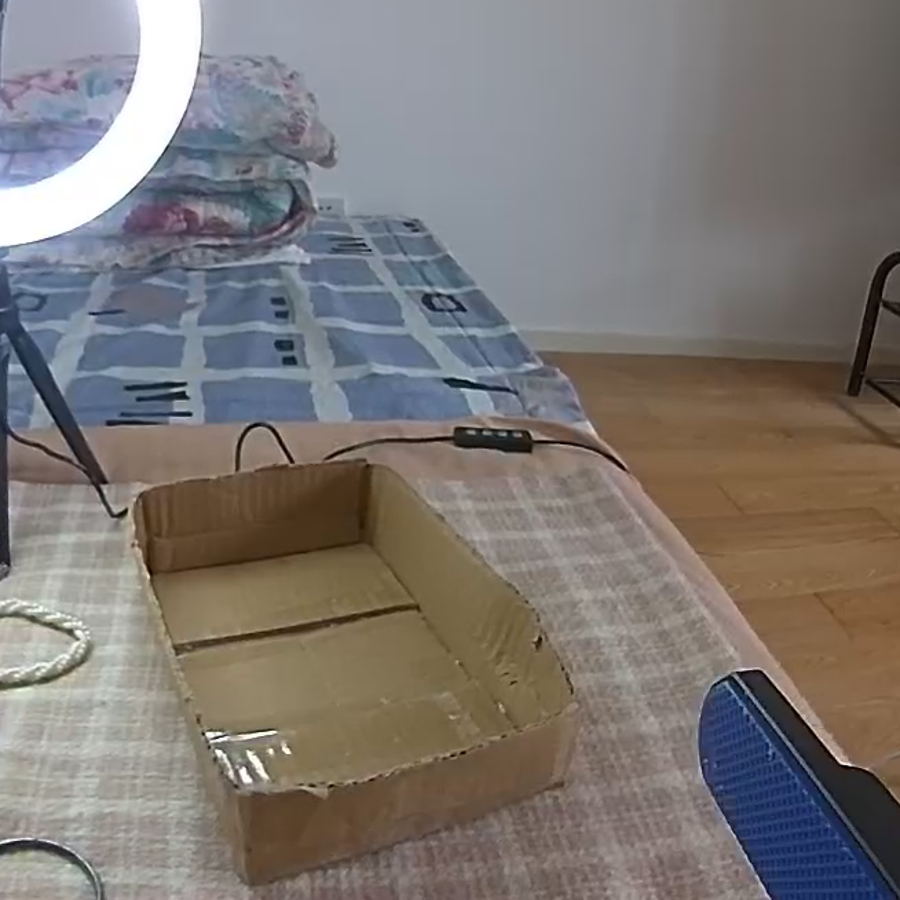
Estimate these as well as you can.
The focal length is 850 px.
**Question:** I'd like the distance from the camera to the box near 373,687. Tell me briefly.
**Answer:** From the viewpoint of this photo, the box near 373,687 is 17.6in away.

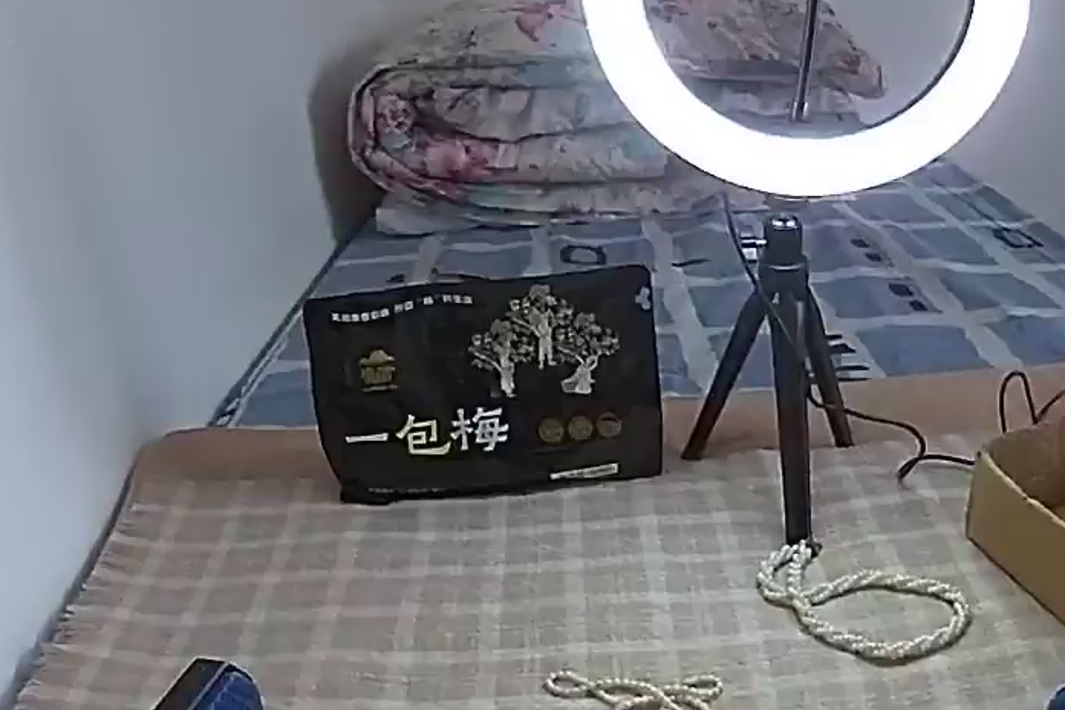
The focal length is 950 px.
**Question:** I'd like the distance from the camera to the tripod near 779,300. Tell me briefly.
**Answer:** From the viewpoint of this photo, the tripod near 779,300 is 22.9in away.

